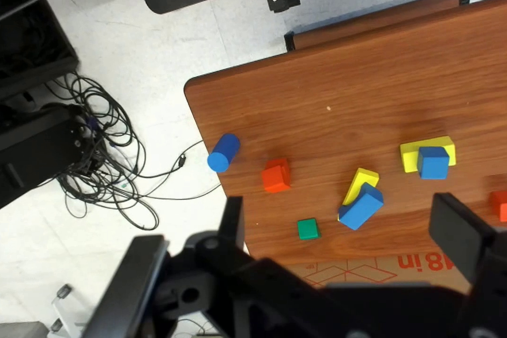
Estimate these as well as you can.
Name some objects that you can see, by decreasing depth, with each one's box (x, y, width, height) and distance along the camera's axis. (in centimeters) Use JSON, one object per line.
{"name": "black cable", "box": [45, 72, 176, 159], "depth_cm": 153.4}
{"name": "green cube", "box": [297, 218, 23, 22], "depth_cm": 55.4}
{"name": "yellow rectangular block", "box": [343, 168, 36, 37], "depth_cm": 47.6}
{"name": "red cube", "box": [262, 158, 28, 35], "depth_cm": 47.2}
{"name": "blue cylinder", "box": [207, 133, 33, 40], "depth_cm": 46.1}
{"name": "blue rectangular block", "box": [339, 183, 45, 47], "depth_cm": 45.6}
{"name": "yellow rectangular block", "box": [400, 136, 56, 37], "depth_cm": 43.9}
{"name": "blue rectangular block", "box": [417, 147, 33, 33], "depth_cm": 40.0}

